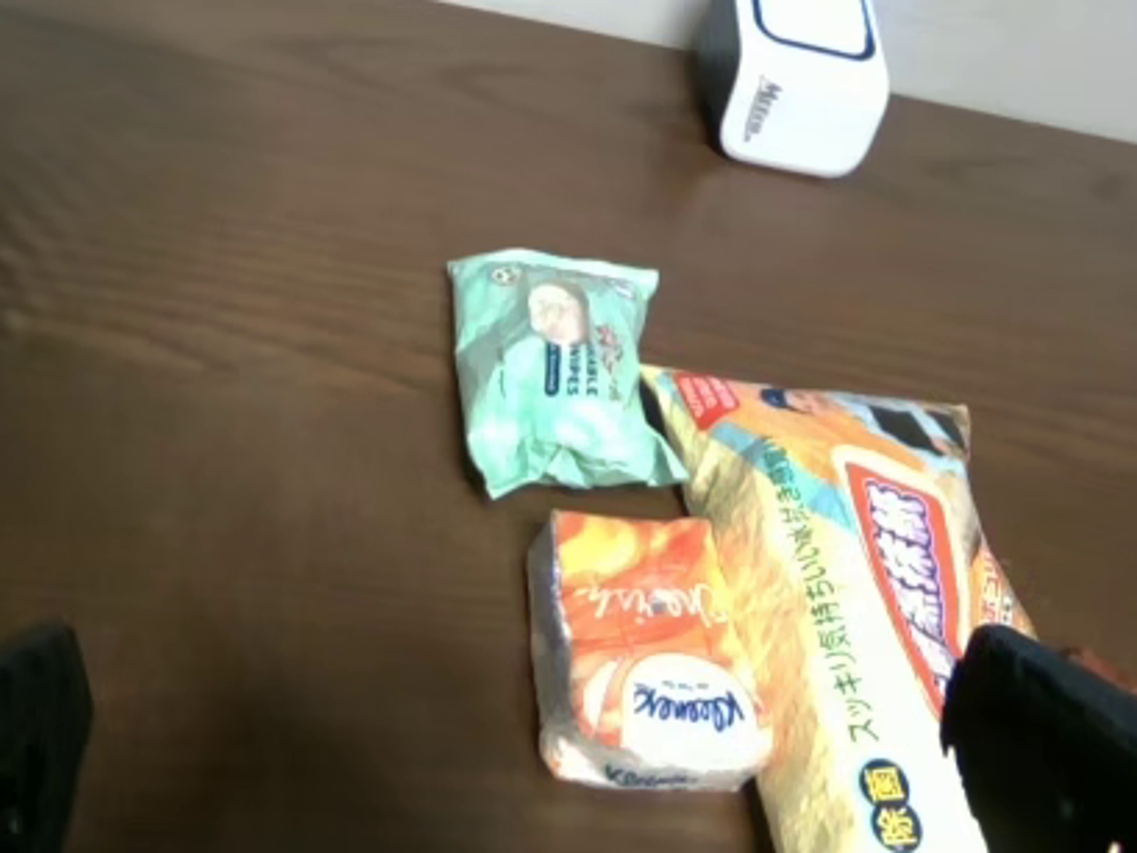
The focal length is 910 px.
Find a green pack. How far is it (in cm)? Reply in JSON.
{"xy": [551, 312], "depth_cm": 31.7}
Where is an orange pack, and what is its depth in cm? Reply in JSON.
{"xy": [651, 707], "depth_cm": 22.6}
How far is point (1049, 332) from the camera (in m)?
0.457
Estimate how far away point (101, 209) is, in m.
0.351
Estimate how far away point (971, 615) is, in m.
0.243
